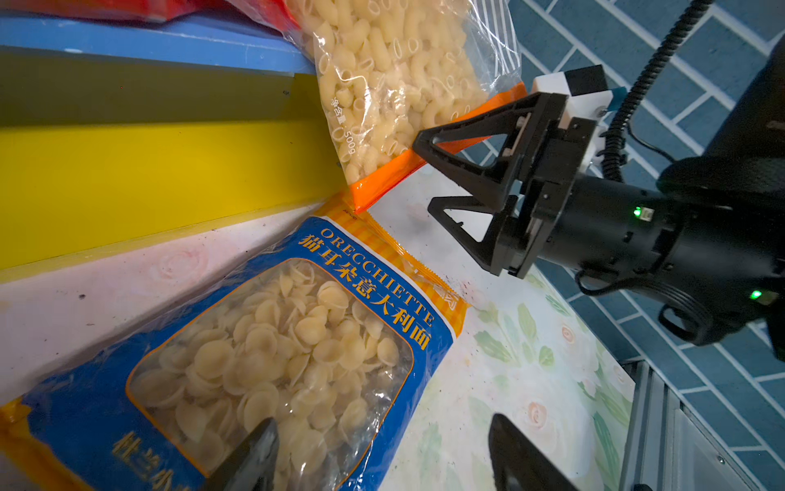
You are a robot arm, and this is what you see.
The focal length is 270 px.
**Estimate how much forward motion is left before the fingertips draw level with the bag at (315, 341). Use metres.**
Approximately 0.084 meters

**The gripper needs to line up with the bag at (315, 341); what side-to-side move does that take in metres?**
0.043 meters to the left

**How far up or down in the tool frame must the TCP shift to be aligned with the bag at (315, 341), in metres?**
0.037 meters down

